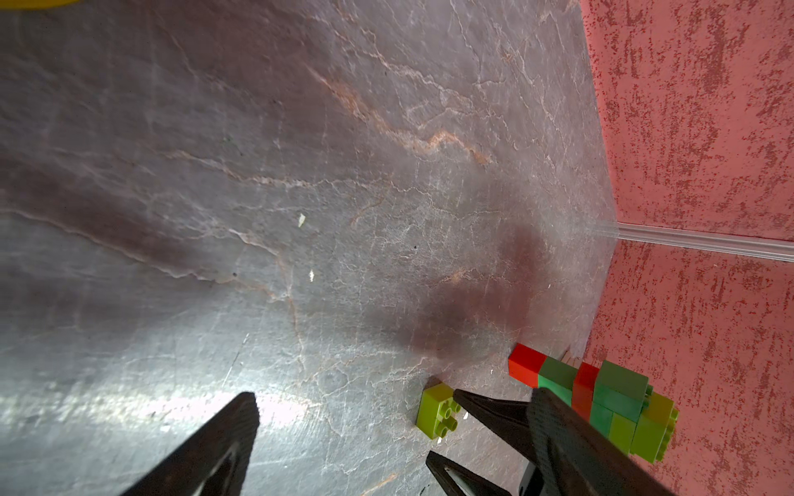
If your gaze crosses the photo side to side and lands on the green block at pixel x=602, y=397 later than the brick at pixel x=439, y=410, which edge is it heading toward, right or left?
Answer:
right
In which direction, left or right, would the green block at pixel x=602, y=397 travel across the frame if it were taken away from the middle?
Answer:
right
